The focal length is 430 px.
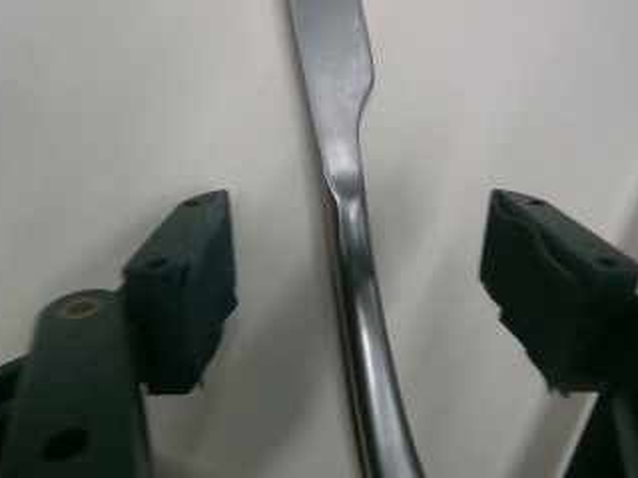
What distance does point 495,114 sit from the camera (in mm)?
135

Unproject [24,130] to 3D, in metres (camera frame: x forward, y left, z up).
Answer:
(0.092, 0.062, 0.023)

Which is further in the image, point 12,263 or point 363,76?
point 363,76

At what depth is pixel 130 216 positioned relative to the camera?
9.9 cm

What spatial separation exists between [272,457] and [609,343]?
0.08 metres

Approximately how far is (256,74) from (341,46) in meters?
0.03

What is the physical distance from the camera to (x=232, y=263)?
0.10 meters

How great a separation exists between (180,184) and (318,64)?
48 mm

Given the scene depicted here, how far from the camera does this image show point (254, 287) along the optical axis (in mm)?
109

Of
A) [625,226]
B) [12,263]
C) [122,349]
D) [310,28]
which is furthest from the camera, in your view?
[625,226]

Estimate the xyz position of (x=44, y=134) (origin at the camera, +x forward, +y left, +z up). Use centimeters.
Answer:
(9.3, 5.9, 2.2)

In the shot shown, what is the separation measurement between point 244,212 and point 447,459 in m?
0.10

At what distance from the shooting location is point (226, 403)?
0.347 ft

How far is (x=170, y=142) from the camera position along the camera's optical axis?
4.02 inches

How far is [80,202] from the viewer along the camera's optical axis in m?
0.10

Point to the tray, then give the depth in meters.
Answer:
(56,100), 0.094 meters

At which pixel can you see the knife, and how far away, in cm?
[343, 150], 11.6 cm

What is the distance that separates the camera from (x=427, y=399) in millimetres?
126

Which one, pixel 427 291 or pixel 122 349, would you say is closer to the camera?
pixel 122 349
